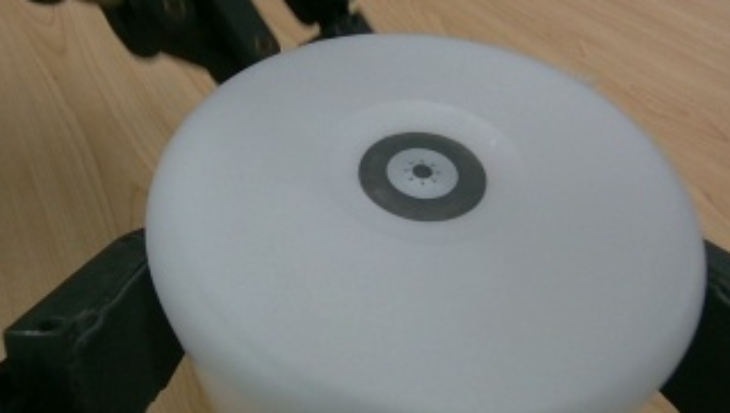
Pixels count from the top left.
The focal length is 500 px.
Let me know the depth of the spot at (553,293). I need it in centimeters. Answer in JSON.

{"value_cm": 6.0}

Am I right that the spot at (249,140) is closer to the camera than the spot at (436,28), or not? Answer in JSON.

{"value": true}

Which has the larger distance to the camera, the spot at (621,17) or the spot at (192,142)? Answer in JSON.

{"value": "spot at (621,17)"}

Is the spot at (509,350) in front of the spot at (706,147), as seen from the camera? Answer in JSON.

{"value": true}

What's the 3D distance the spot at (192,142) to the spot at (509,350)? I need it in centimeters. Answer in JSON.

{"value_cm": 5.2}

